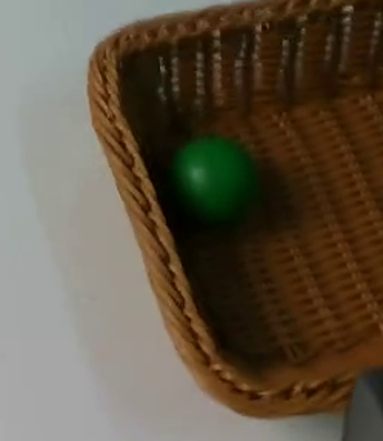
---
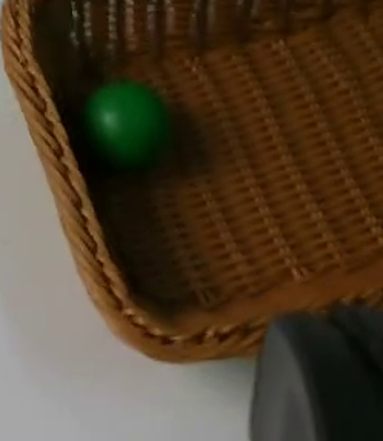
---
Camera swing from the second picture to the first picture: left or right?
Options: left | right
left

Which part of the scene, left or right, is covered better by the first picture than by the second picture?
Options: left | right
left

